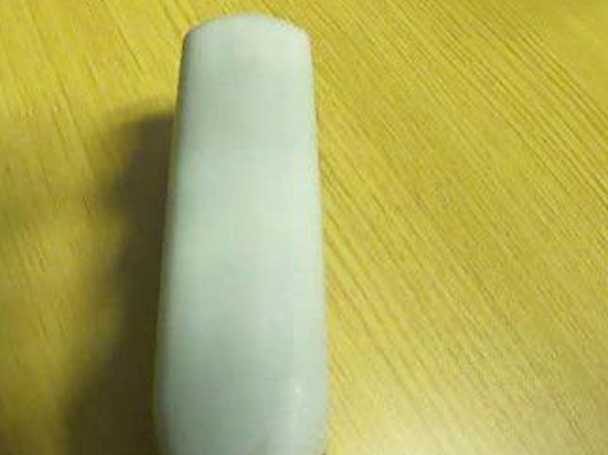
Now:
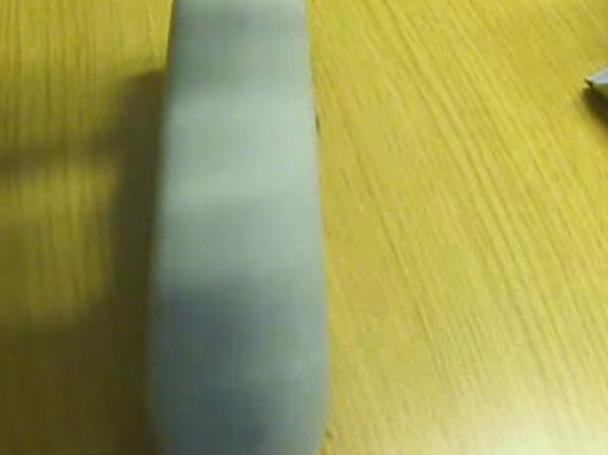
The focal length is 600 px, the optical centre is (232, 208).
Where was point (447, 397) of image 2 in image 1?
[334, 448]
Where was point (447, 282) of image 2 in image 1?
hidden
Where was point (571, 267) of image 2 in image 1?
[435, 302]
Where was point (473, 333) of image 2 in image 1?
[347, 383]
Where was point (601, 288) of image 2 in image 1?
[469, 316]
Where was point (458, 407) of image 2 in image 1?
out of view
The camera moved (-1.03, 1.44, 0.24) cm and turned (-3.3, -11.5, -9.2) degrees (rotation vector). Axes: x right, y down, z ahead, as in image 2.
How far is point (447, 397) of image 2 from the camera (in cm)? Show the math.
Match in image 1: (334, 448)
Lens distortion: too large to triangulate
Depth ≈ 13.9 cm
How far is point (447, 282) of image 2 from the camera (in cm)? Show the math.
Match in image 1: hidden, so can't triangulate
Depth ≈ 15.3 cm
